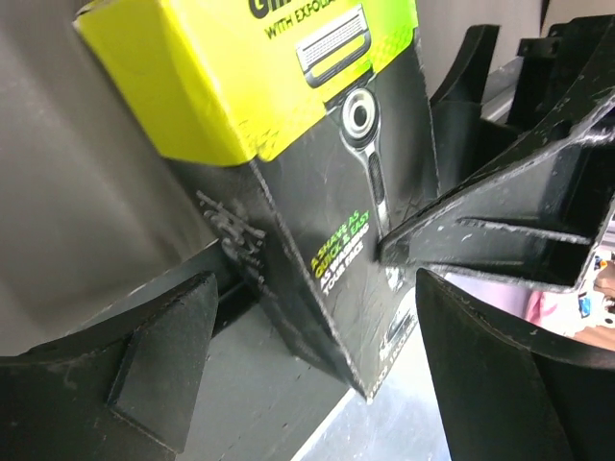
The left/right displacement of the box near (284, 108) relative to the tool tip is one centimetre left.
